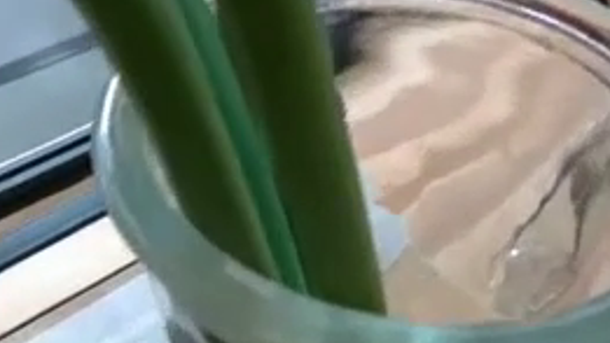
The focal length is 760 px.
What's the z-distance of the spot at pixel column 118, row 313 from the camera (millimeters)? 214 mm.
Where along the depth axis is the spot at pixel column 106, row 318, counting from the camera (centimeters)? 21.2 cm.
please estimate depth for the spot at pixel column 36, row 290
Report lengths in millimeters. 214 mm.
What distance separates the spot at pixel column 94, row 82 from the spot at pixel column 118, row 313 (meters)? 1.829 m.
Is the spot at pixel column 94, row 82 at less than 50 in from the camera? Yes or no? No.
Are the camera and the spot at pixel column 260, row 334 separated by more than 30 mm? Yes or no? Yes.
